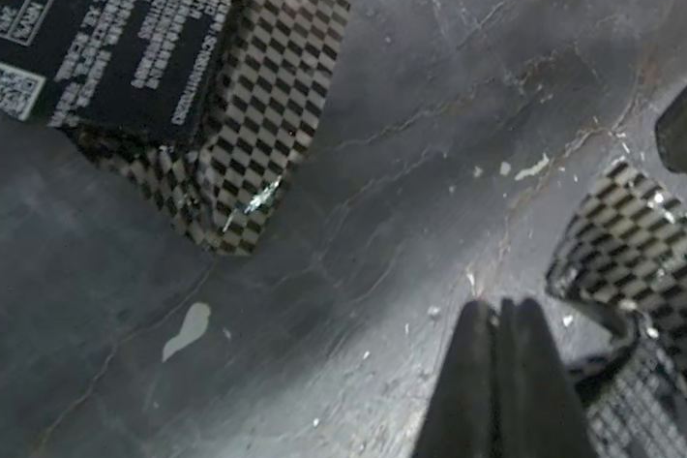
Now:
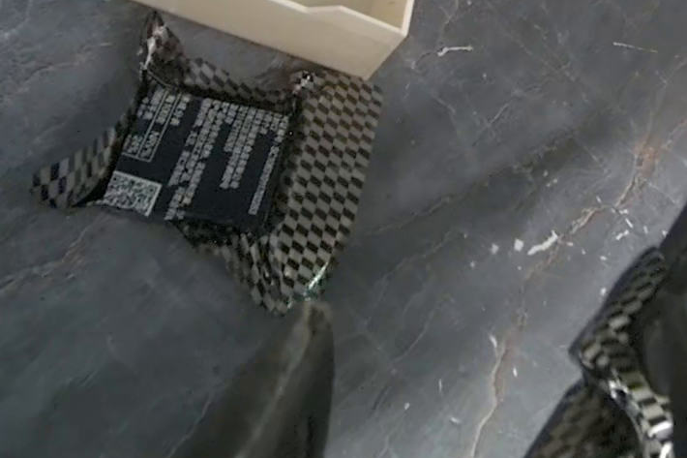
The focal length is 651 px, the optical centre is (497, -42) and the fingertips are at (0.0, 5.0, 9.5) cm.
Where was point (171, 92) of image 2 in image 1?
out of view
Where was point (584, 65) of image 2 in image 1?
out of view
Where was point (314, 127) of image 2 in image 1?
[265, 14]
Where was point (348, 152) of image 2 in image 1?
[309, 49]
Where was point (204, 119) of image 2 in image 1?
out of view
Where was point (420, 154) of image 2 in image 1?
[395, 55]
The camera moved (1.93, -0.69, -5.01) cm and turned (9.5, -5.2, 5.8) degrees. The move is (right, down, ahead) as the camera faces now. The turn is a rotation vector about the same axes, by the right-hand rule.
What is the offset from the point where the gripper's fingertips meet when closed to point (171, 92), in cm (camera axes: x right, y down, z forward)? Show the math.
Match in image 1: out of view, so can't triangulate
Estimated depth: about 18.8 cm
Right of the camera: about -9.4 cm
Down from the camera: about 3.6 cm
Offset = (right, down, depth) - fingertips = (-9.4, 3.6, 18.8) - (0.0, 5.0, 9.5) = (-9.4, -1.4, 9.3) cm
Between the fingers? no
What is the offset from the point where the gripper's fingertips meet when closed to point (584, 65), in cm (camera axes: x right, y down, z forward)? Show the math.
Match in image 1: out of view, so can't triangulate
Estimated depth: about 27.8 cm
Right of the camera: about 3.8 cm
Down from the camera: about 4.3 cm
Offset = (right, down, depth) - fingertips = (3.8, 4.3, 27.8) - (0.0, 5.0, 9.5) = (3.8, -0.7, 18.3) cm
Between the fingers? no
